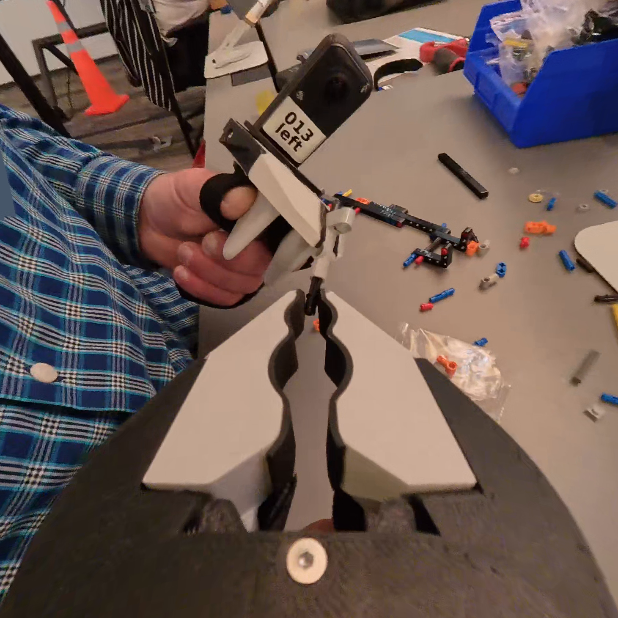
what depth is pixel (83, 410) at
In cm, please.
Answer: 17.3 cm
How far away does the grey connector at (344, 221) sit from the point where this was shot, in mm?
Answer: 151 mm
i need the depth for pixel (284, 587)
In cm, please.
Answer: 4.5 cm
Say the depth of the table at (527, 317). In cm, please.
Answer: 27.8 cm
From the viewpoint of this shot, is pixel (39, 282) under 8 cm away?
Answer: no
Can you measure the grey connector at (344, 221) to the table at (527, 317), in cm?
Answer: 21.2 cm
